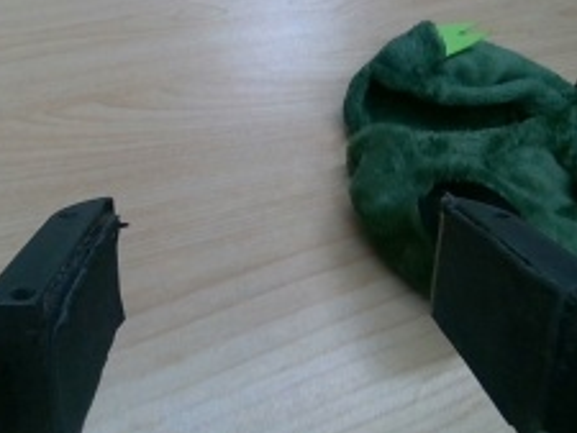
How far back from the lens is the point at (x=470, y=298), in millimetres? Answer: 95
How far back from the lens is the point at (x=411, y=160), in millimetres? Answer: 230
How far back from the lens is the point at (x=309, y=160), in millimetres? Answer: 245
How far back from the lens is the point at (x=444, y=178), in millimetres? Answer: 207
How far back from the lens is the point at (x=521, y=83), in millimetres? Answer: 266
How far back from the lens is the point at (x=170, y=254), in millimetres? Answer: 201
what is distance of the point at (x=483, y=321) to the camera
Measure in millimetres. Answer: 91
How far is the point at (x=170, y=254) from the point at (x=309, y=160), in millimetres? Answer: 78
